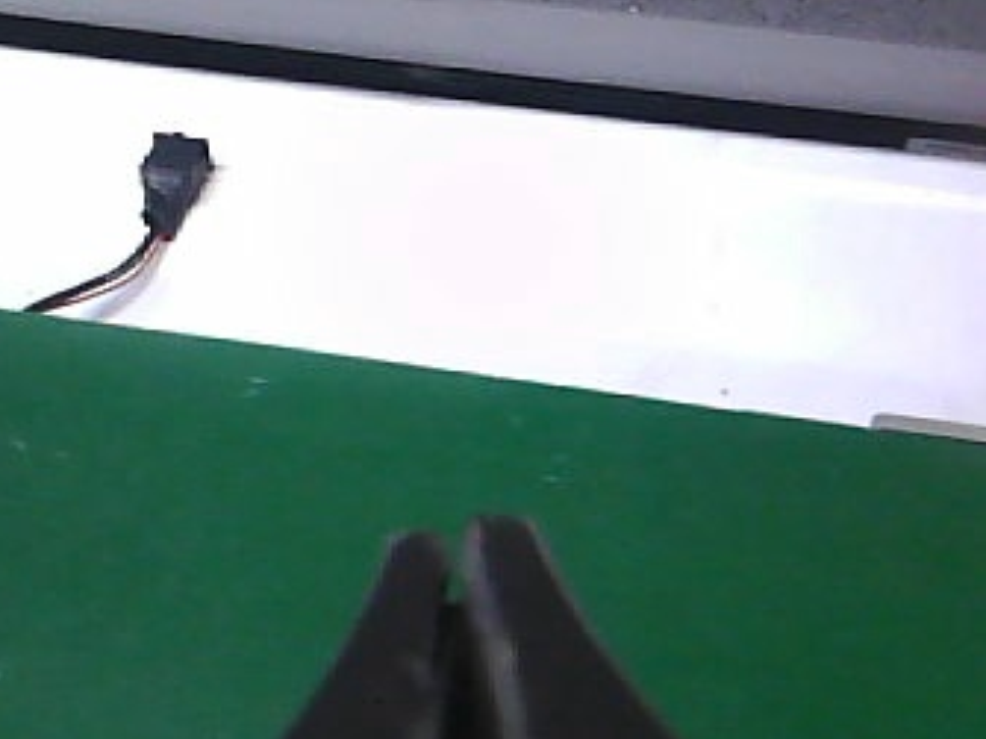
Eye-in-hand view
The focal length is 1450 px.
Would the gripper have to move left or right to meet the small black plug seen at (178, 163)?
left

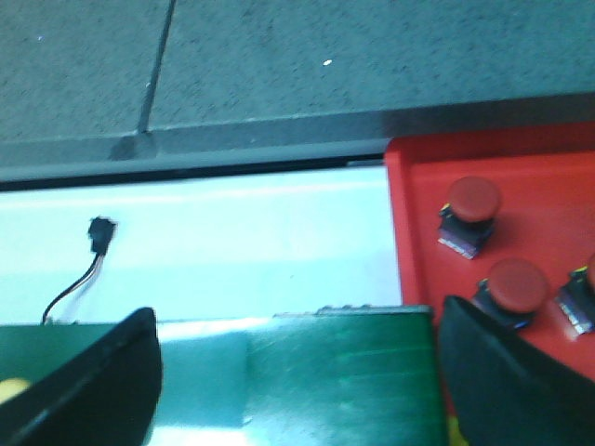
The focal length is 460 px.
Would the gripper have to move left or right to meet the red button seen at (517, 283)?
right

